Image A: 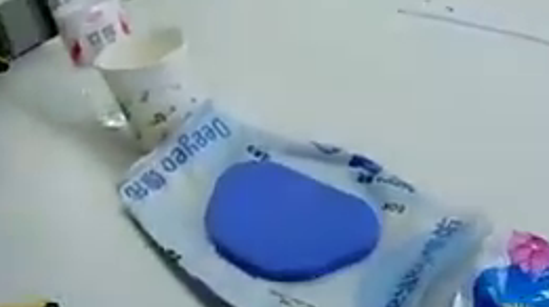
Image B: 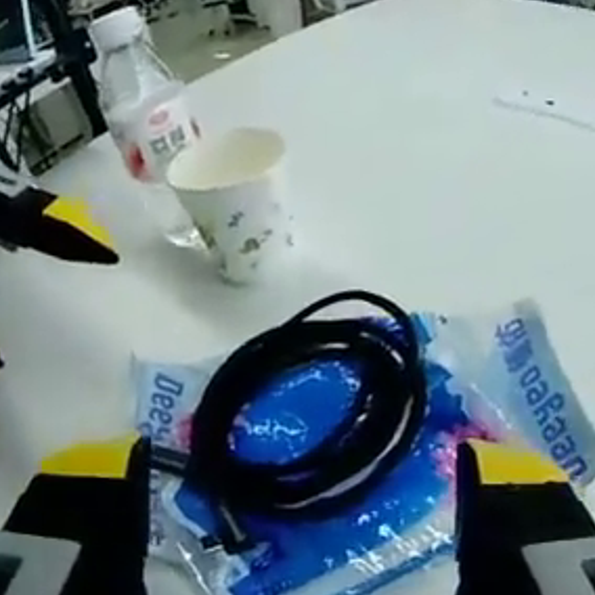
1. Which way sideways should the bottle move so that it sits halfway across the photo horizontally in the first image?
right
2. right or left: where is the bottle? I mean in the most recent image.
left
